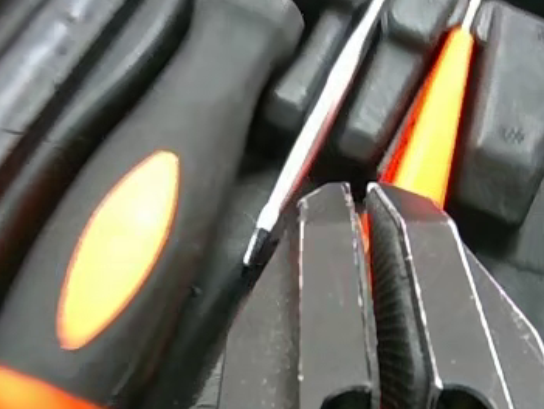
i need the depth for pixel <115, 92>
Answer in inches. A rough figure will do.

5 inches

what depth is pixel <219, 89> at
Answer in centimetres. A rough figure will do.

12 centimetres

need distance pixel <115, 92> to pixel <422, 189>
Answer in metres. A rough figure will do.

0.06 metres

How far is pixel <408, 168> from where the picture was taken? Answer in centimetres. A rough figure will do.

12 centimetres

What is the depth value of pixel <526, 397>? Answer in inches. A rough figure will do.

2 inches

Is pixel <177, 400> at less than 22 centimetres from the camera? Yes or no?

yes

